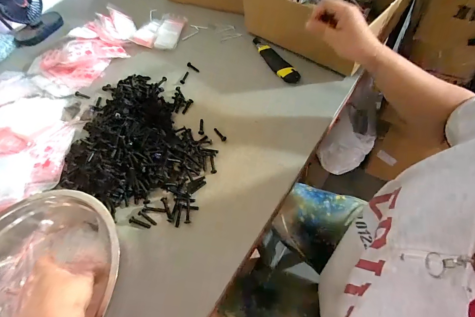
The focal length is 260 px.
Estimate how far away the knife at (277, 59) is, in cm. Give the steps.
Opposite edges: (252, 41), (298, 82)
True size across the view: about 14.9 cm
Size in pixels = sqrt((298 - 252)^2 + (82 - 41)^2) = 62 px
Depth = focal length * true size / size in pixels = 260 * 14.9 / 62 = 62.5 cm
